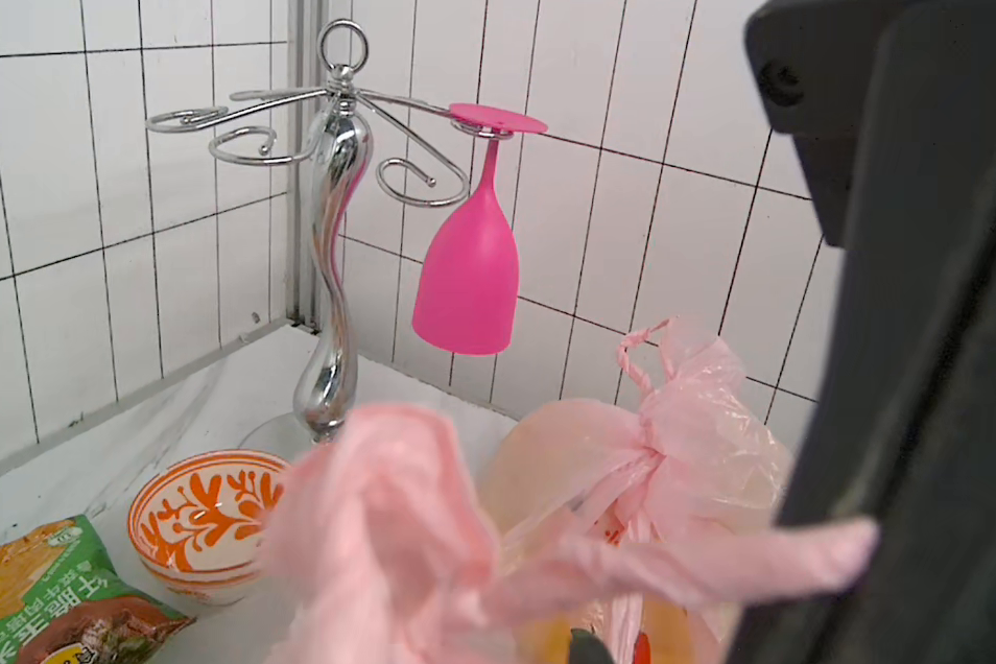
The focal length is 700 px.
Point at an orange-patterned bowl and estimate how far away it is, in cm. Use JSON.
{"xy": [208, 519], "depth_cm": 49.8}
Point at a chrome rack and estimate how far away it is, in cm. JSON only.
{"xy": [335, 206], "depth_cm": 48.6}
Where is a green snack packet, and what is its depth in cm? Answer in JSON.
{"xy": [20, 649], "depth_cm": 39.2}
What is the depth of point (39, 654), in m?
0.388
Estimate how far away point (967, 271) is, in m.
0.063
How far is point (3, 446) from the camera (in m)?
0.592
